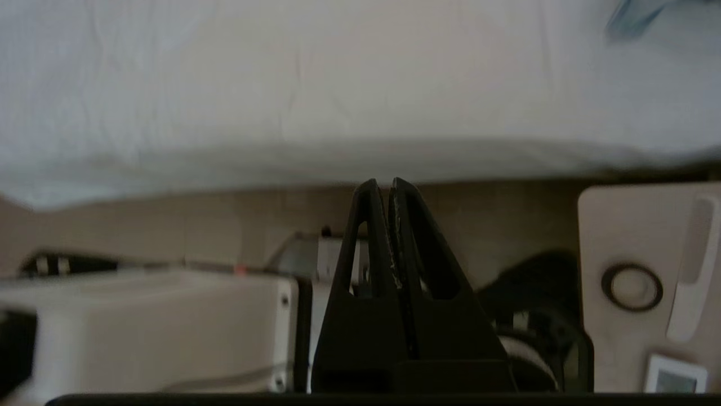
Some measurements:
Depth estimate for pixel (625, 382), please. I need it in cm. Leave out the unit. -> 42.7
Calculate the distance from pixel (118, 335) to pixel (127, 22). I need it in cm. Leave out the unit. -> 55.9
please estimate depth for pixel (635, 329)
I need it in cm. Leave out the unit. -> 42.3
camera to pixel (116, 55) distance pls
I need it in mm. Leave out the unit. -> 602
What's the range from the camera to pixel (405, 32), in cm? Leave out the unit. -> 45.5
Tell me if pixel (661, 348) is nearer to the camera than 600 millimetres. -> yes
